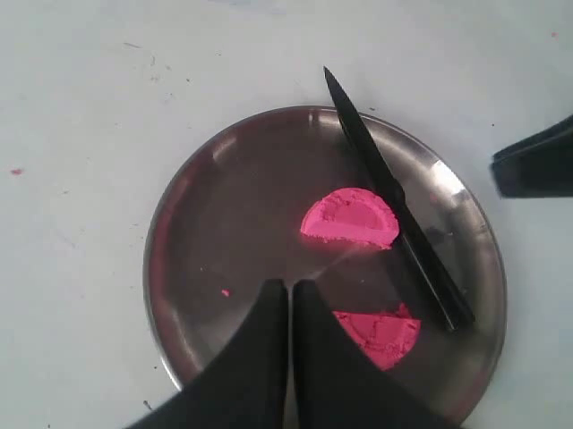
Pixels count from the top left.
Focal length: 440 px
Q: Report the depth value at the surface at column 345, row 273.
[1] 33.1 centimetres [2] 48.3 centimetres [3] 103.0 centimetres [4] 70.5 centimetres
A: [1]
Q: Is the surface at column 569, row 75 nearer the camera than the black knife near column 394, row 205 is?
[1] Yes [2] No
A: [2]
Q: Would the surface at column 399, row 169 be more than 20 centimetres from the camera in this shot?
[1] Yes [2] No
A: [1]
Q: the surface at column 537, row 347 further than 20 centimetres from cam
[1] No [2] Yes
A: [2]
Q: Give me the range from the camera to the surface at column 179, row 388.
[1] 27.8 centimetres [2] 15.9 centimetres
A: [1]
